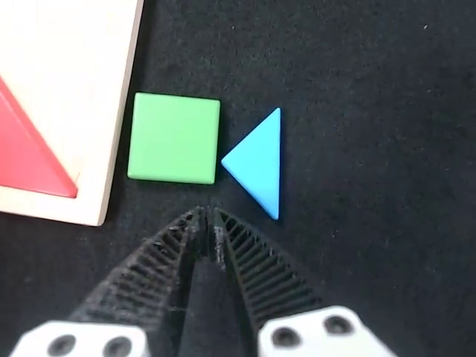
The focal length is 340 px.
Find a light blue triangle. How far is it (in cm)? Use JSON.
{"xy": [259, 163], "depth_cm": 14.8}
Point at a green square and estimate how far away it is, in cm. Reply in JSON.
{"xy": [175, 137], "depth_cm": 14.5}
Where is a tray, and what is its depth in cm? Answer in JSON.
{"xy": [82, 111], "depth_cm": 15.1}
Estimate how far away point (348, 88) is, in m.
0.16
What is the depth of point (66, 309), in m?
0.15
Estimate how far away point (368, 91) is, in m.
0.16
